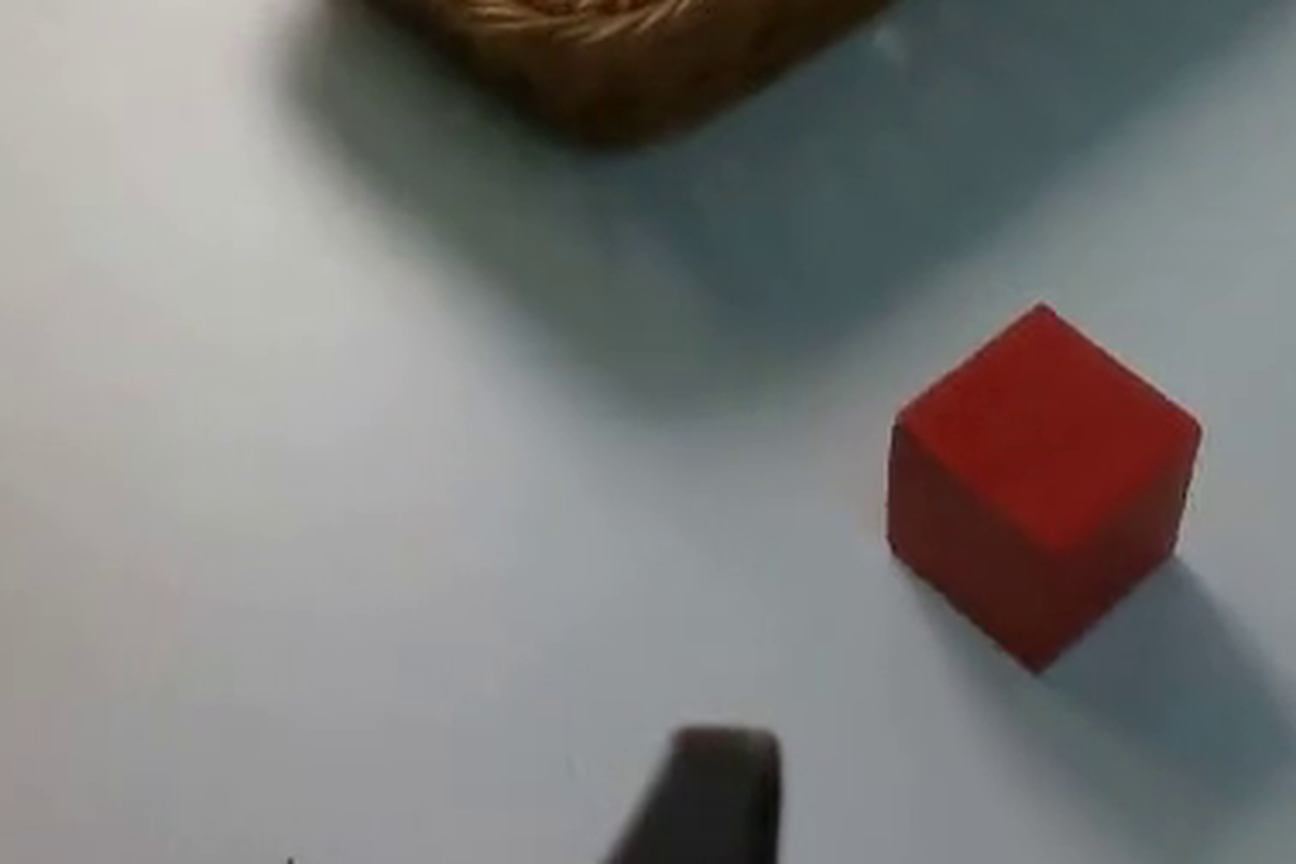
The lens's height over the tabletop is 41.1 cm.
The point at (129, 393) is 0.0 cm above the tabletop.
